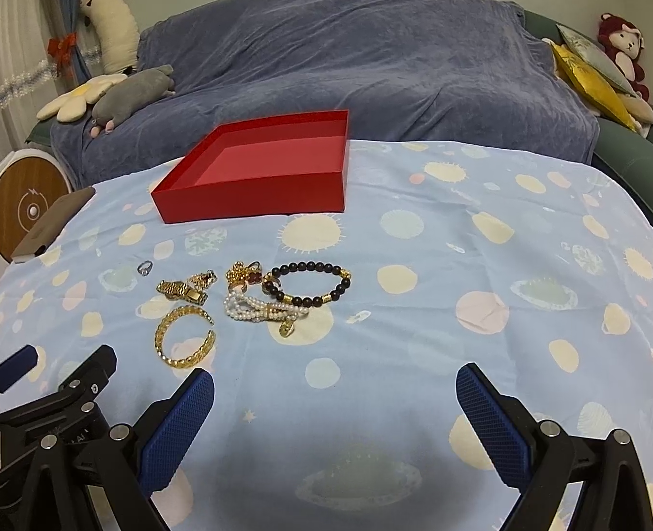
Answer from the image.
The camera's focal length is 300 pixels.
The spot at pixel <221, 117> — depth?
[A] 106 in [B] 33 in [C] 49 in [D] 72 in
[B] 33 in
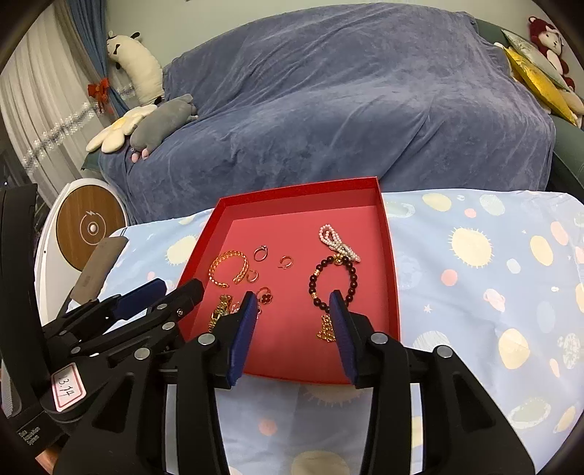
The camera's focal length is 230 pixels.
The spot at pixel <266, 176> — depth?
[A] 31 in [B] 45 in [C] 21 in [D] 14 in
[A] 31 in
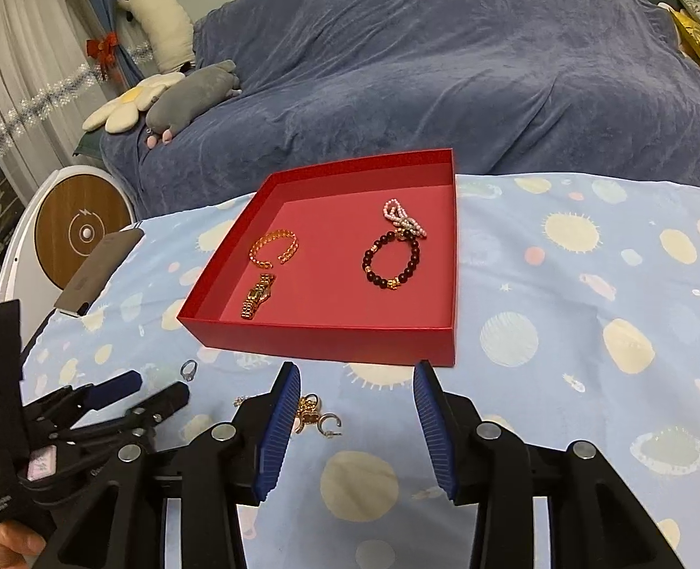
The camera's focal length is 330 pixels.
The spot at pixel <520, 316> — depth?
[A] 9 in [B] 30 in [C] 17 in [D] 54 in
[A] 9 in
